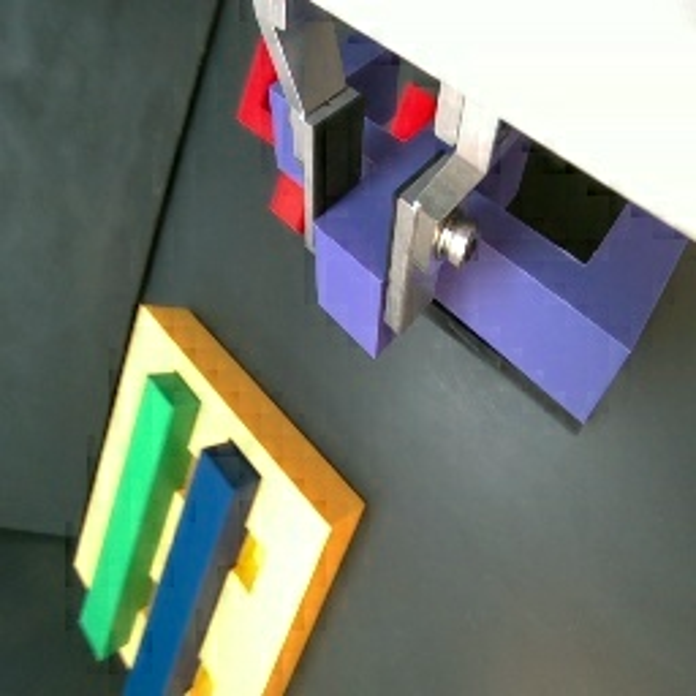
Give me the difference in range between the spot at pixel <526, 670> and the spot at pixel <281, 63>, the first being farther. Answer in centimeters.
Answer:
13.7 cm
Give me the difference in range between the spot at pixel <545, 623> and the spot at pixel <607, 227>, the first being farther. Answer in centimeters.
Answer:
4.3 cm
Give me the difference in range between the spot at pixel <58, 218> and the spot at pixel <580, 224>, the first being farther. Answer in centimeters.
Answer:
18.4 cm
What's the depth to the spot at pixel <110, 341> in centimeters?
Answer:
46.2 cm
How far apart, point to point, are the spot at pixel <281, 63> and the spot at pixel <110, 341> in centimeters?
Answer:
40.8 cm
